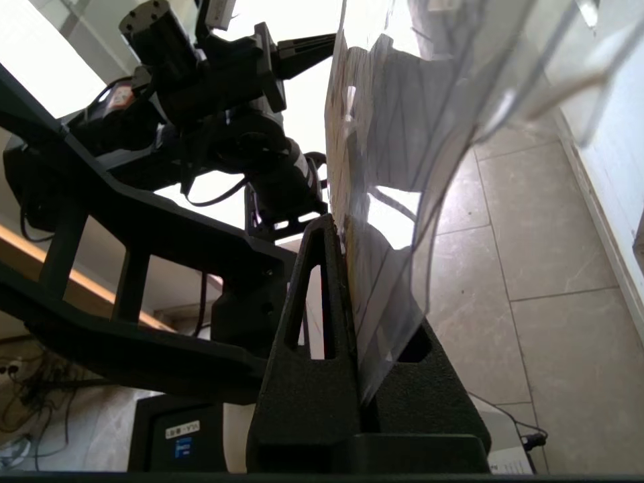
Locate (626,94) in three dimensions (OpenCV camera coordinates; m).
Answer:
(0.638, -0.308, 0.933)

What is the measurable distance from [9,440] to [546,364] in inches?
80.75

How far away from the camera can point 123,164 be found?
1.681ft

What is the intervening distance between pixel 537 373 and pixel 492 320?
19.0cm

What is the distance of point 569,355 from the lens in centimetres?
118.9

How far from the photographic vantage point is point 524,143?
1611 mm

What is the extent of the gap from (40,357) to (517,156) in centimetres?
220.5

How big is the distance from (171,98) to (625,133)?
0.992 meters

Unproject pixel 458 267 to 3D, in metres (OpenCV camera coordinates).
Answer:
(0.447, 0.083, 1.453)

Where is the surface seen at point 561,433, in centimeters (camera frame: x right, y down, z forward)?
(59.6, 48.0, 110.3)

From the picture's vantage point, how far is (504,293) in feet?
4.414

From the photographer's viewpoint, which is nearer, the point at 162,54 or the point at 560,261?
the point at 162,54

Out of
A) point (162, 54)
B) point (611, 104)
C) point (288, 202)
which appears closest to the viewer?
point (162, 54)

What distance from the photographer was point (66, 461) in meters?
1.561

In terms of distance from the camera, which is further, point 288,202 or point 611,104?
point 611,104

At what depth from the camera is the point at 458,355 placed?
1.301m

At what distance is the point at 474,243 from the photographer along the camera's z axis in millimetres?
1478

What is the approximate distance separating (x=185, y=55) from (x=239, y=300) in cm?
30.5

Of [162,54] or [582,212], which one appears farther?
[582,212]

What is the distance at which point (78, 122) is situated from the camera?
1.652 feet

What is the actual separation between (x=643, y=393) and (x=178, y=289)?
1.572 m

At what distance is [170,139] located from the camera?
0.508 m

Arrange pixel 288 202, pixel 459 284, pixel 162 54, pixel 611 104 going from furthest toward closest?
pixel 459 284 > pixel 611 104 > pixel 288 202 > pixel 162 54
